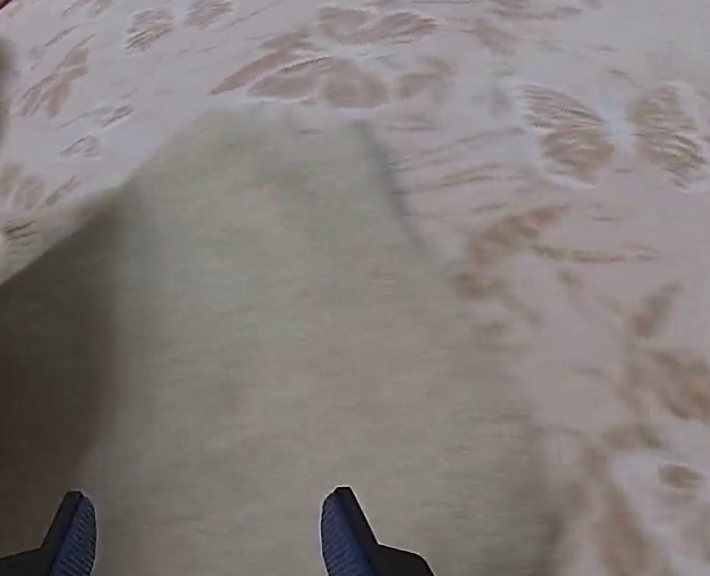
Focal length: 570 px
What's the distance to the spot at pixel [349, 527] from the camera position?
Around 10.2 centimeters.
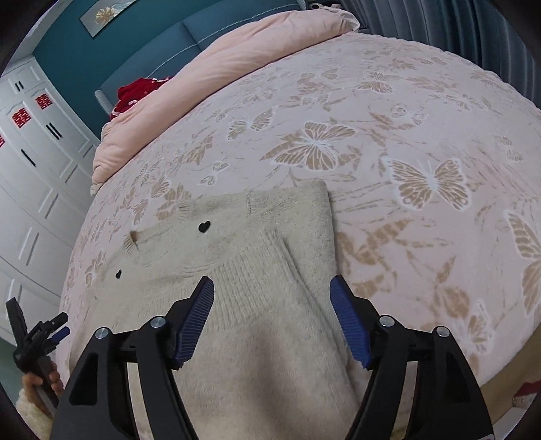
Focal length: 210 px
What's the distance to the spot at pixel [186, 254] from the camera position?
Around 26.1 centimeters.
